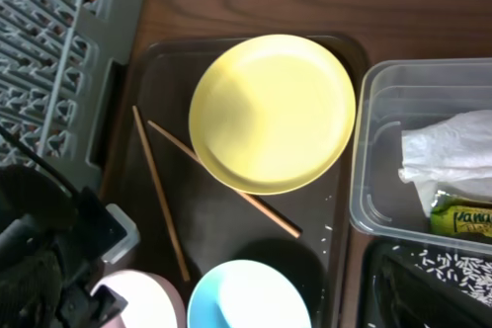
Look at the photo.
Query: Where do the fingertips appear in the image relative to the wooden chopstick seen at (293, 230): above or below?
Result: below
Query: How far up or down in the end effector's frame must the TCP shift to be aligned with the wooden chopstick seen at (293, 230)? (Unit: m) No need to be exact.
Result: down: 0.13 metres
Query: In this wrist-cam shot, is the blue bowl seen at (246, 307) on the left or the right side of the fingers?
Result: right
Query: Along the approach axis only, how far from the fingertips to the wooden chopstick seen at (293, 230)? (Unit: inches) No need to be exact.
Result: about 8 inches
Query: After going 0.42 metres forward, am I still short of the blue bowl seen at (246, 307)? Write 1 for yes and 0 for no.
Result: 0
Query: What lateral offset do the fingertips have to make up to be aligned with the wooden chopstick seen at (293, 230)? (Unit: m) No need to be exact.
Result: right: 0.08 metres
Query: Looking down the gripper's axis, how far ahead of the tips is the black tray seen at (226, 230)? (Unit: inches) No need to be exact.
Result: about 9 inches
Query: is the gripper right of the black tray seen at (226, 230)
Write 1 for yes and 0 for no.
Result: 0
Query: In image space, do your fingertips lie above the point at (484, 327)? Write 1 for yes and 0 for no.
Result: 1
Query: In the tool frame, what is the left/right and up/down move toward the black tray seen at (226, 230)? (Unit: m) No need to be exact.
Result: right: 0.01 metres / down: 0.15 metres
